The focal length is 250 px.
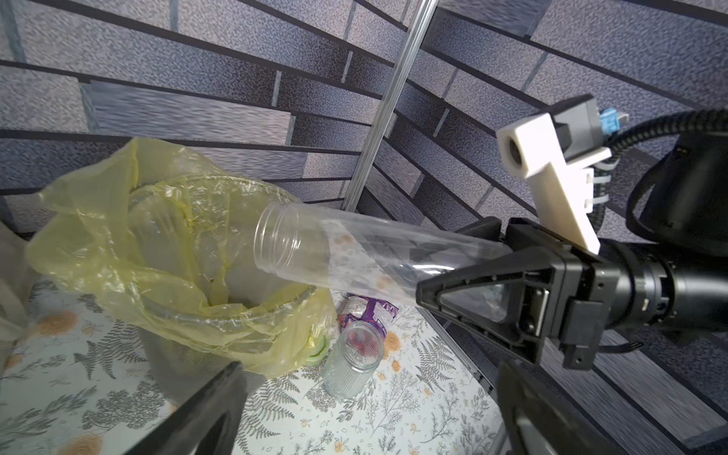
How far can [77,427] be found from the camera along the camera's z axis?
0.329 metres

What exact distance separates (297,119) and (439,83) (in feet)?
1.239

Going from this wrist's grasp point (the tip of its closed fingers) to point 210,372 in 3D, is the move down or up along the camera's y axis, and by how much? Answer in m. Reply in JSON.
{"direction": "down", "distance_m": 0.126}

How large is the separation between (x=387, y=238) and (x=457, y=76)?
2.006 ft

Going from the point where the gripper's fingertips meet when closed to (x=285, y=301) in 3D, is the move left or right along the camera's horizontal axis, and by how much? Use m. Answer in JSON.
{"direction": "left", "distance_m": 0.086}

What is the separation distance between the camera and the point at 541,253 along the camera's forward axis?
14.6 centimetres

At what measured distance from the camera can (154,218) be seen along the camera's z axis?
0.926 ft

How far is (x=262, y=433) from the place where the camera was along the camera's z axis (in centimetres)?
39.5

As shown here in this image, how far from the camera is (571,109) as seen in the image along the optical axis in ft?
0.467

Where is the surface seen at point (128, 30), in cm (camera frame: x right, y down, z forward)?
(-35.8, -27.3, 38.1)

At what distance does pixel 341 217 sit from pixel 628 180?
1.789ft

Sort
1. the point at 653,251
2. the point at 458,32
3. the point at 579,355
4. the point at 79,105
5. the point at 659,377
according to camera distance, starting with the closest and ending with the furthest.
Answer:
the point at 579,355, the point at 653,251, the point at 79,105, the point at 659,377, the point at 458,32

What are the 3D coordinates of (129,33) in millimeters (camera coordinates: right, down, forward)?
(-358, -271, 383)

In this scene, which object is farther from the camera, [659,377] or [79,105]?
[659,377]

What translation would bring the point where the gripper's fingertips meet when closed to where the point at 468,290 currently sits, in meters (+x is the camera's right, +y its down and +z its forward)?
(0.062, -0.013, 0.063)

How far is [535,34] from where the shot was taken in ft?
1.675

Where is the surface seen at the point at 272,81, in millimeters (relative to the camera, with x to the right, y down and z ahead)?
(-207, -294, 555)

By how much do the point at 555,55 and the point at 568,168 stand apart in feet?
1.659

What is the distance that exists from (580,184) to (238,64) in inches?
22.80

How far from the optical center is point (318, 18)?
53.7 centimetres

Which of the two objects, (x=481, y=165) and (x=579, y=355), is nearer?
(x=579, y=355)

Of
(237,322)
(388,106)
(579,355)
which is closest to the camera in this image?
(579,355)

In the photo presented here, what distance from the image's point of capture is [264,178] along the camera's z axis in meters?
0.692

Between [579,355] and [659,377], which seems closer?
[579,355]

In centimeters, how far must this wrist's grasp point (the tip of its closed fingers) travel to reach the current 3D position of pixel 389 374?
51.5

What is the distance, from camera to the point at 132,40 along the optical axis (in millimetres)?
389

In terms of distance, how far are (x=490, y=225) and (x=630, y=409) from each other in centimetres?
59.8
